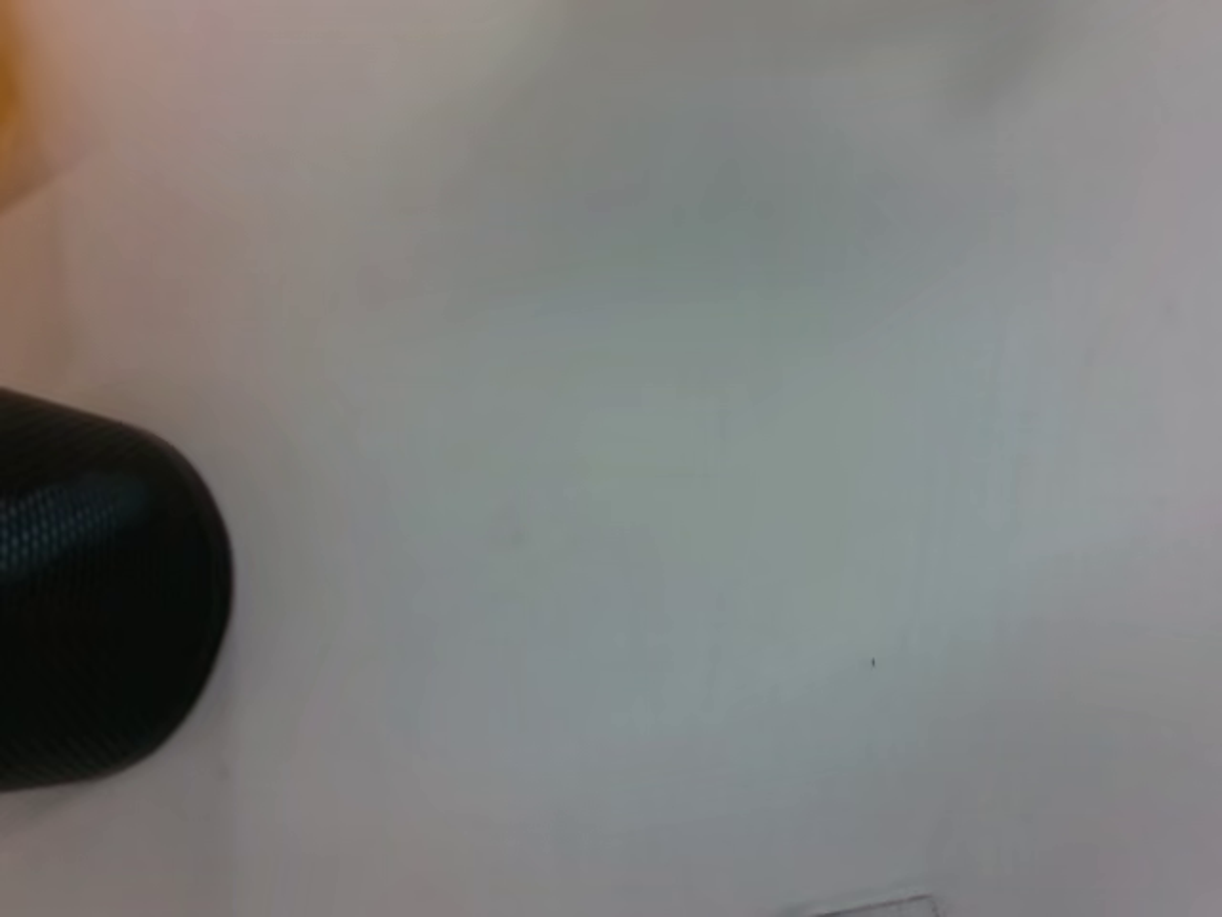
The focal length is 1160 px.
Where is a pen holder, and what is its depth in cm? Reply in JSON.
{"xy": [94, 614], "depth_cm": 20.5}
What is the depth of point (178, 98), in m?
0.266
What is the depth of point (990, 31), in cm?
21.7
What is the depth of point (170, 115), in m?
0.266
